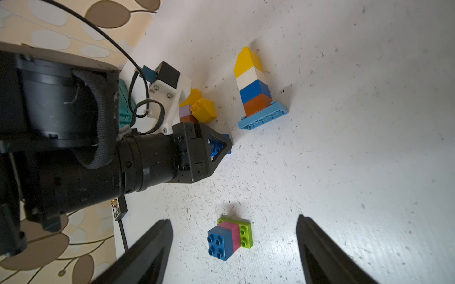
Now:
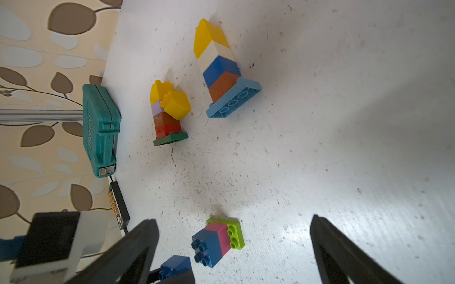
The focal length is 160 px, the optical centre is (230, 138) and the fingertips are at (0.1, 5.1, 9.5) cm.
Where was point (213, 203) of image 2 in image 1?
[225, 204]
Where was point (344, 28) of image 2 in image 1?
[364, 80]
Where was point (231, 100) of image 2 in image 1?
[262, 117]
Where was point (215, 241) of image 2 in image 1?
[228, 238]
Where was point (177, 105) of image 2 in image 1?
[206, 112]
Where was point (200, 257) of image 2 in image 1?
[215, 251]
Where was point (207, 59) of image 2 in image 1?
[246, 79]
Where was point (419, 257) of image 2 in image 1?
[405, 263]
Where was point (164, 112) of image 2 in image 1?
[192, 116]
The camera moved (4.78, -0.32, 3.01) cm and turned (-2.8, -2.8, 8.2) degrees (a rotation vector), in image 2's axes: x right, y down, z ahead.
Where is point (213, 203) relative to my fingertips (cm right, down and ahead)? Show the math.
Match in image 1: (225, 204)
Lens distortion: small
With the camera's turn undone = (225, 204) rotated by (2.8, 2.8, -8.2) degrees = (242, 195)
Shift in x = 242 - 213 = 29 px
Pixels from centre = 242 - 230 = 12 px
Depth = (focal length * move right - pixels from centre * move ahead) / shift = (160 * 4.78 - 12 * 3.01) / 29 = (764.8 - 36.12) / 29 = 728.68 / 29 = 25.1 cm
Right of the camera: about -2.8 cm
Down from the camera: about 9.5 cm
From the fingertips = (right, down, depth) - fingertips = (-2.8, 9.5, 25.1) - (0.1, 5.1, 9.5) = (-2.9, 4.4, 15.6) cm
Would the fingertips close on that exact spot? no
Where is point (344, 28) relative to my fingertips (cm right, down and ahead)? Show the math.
Match in image 1: (364, 80)
Lens distortion: small
With the camera's turn undone = (364, 80) rotated by (2.8, 2.8, -8.2) degrees = (370, 48)
Shift in x = 370 - 344 = 26 px
Pixels from centre = 370 - 230 = 140 px
Depth = (focal length * move right - pixels from centre * move ahead) / shift = (160 * 4.78 - 140 * 3.01) / 26 = (764.8 - 421.4) / 26 = 343.4 / 26 = 13.2 cm
Right of the camera: about 9.4 cm
Down from the camera: about -8.5 cm
From the fingertips = (right, down, depth) - fingertips = (9.4, -8.5, 13.2) - (0.1, 5.1, 9.5) = (9.3, -13.6, 3.7) cm
Would the fingertips close on that exact spot? no
